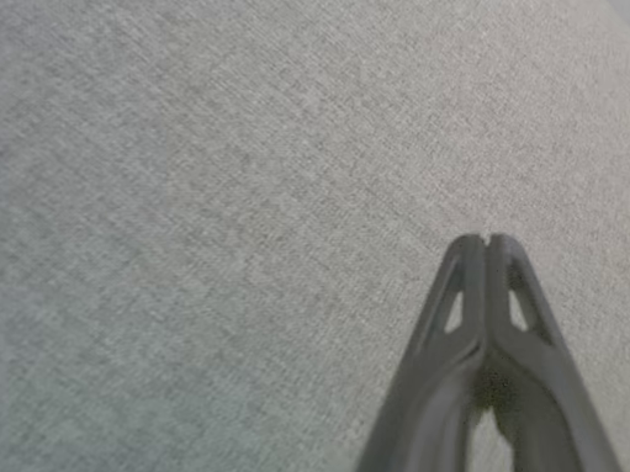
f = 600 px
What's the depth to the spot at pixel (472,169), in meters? 0.200 m
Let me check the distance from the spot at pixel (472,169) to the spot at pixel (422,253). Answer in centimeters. 4.3 cm
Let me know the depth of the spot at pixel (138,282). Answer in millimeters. 144 mm
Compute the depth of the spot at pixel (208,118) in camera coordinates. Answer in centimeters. 16.5 cm
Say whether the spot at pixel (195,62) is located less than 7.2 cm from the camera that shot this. no
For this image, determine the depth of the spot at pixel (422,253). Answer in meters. 0.176 m
